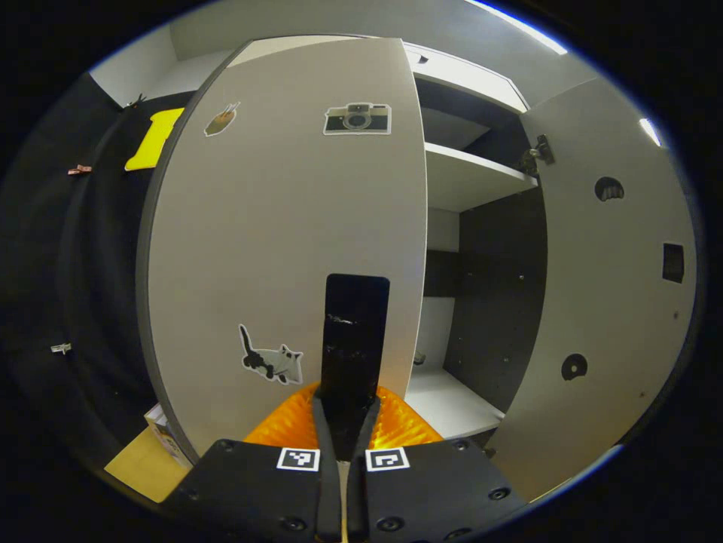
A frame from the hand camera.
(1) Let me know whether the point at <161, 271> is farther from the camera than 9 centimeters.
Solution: yep
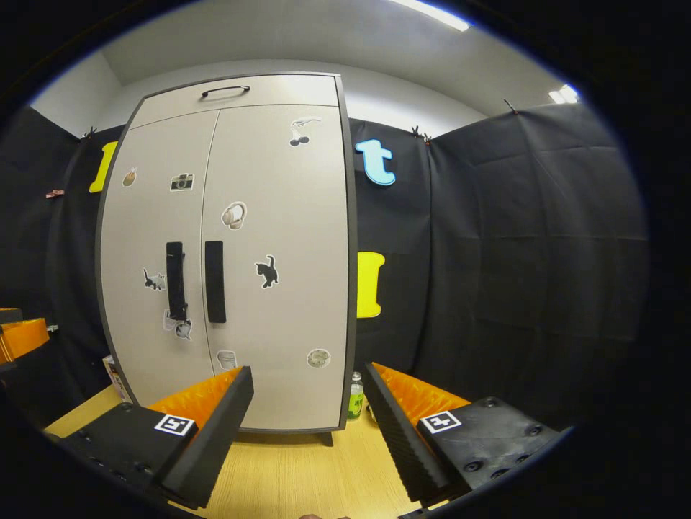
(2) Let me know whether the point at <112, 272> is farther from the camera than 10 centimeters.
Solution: yep
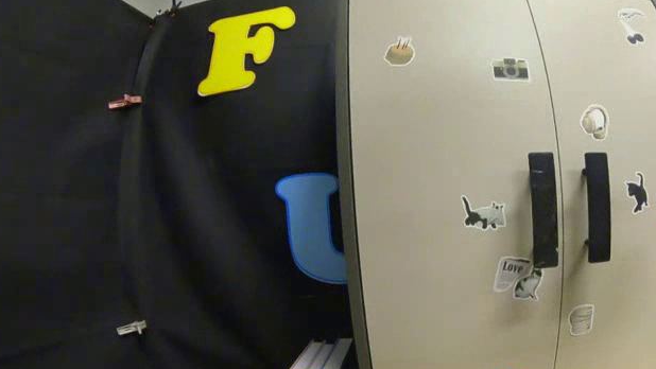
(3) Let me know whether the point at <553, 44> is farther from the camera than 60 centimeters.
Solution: nope
